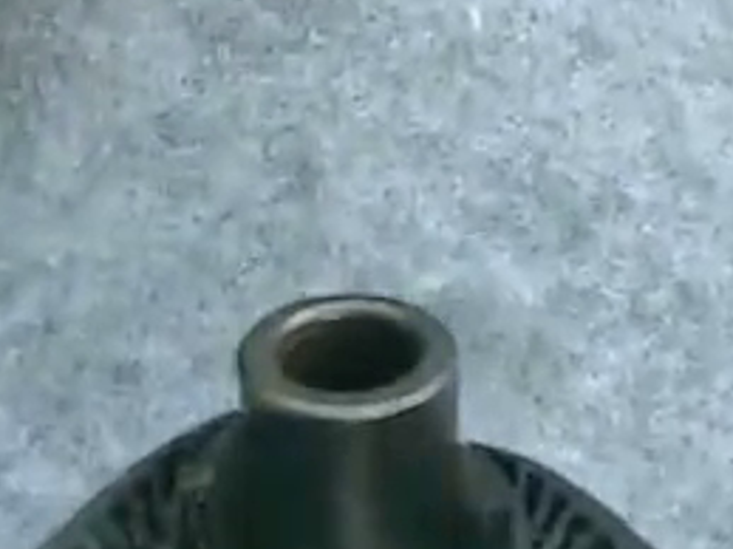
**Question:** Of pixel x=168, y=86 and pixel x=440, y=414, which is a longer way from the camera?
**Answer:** Pixel x=168, y=86 is more distant.

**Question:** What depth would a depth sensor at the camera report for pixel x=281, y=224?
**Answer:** Around 6.7 inches.

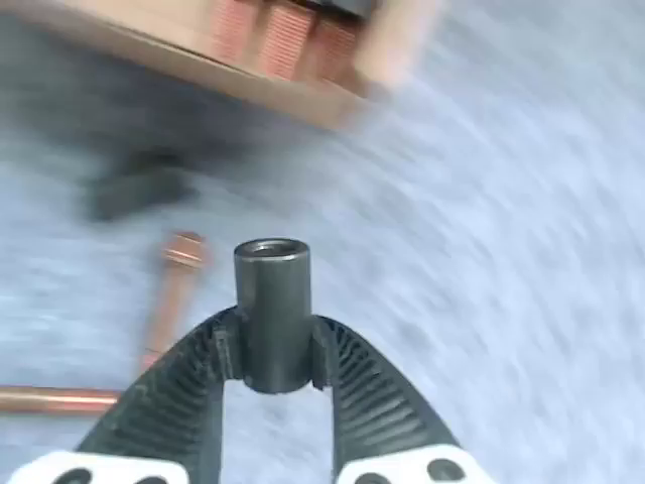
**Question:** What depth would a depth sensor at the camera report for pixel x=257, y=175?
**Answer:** Around 6.9 inches.

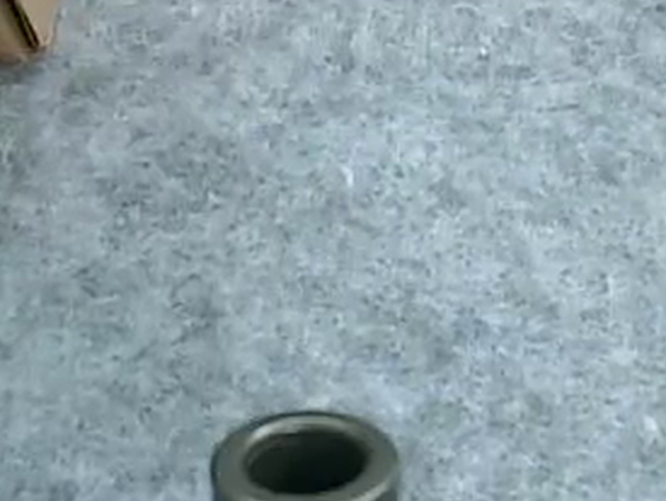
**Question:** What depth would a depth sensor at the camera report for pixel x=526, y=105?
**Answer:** Around 7.3 inches.

